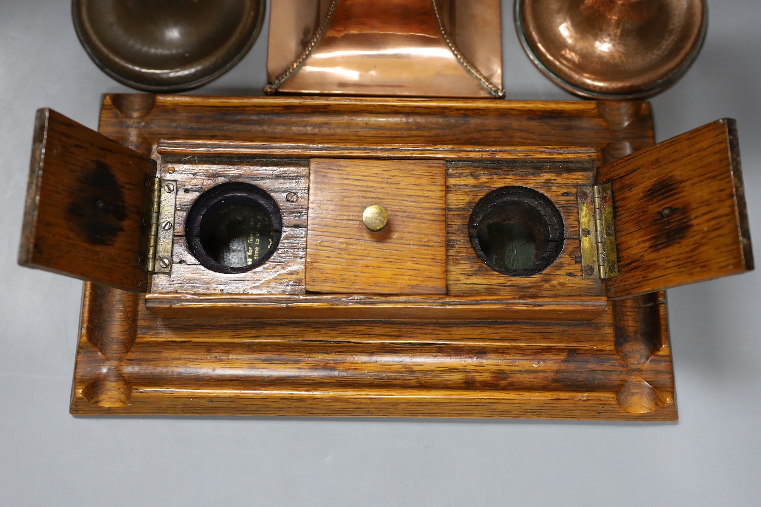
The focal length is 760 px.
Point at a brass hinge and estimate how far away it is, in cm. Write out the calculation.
Position in the image: (597, 231)
Edges: (593, 185), (600, 277)
Apparent span = √((600 - 593)² + (277 - 185)²) = 92 px
Actual span ≈ 5.1 cm
Depth = focal length × actual span / apparent span = 760 × 5.1 / 92 = 42.1 cm
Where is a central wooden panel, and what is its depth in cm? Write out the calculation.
Position in the image: (385, 247)
Edges: (307, 220), (444, 235)
Apparent span = √((444 - 307)² + (235 - 220)²) = 138 px
Actual span ≈ 7.3 cm
Depth = focal length × actual span / apparent span = 760 × 7.3 / 138 = 40.2 cm
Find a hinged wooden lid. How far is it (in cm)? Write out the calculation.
Position in the image: (87, 204)
Edges: (55, 112), (114, 286)
Apparent span = √((114 - 55)² + (286 - 112)²) = 184 px
Actual span ≈ 9.0 cm
Depth = focal length × actual span / apparent span = 760 × 9.0 / 184 = 37.2 cm
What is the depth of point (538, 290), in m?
0.406
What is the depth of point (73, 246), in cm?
35.9
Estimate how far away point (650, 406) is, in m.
0.432
